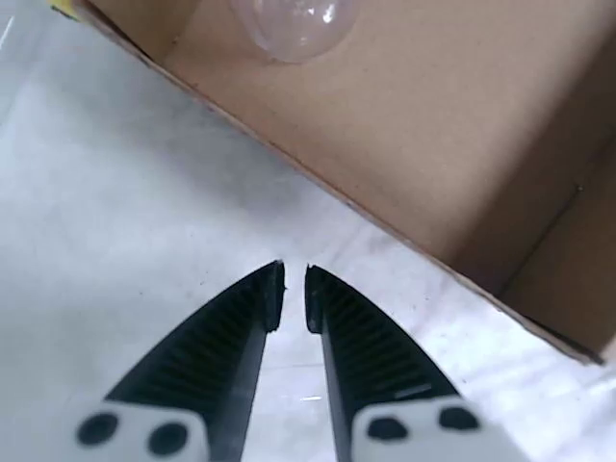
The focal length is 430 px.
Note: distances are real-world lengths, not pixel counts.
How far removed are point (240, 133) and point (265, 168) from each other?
0.050ft

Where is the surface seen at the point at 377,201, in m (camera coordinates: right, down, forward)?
(0.022, -0.011, 0.158)

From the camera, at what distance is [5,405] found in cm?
15.6

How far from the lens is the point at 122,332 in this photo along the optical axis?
6.19 inches

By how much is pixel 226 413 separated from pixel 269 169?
0.092 metres

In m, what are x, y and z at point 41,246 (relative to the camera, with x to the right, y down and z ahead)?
(-0.098, 0.006, 0.155)

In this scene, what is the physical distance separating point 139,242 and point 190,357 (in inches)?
2.94

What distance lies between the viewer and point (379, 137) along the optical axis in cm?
15.6

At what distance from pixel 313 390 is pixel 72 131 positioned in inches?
4.99

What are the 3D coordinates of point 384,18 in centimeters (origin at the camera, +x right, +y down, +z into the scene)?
(2.4, -7.5, 15.4)

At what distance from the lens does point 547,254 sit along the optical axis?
151mm

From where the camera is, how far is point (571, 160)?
159mm

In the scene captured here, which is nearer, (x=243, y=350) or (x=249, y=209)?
(x=243, y=350)

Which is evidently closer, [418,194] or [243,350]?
[243,350]

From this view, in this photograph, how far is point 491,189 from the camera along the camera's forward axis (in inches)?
6.25

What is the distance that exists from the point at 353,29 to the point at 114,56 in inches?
3.34

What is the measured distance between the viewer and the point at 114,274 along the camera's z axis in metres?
0.156

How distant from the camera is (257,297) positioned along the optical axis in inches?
4.69

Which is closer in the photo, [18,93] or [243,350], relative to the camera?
[243,350]

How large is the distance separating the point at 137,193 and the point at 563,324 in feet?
0.470

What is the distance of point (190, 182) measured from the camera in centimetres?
15.6
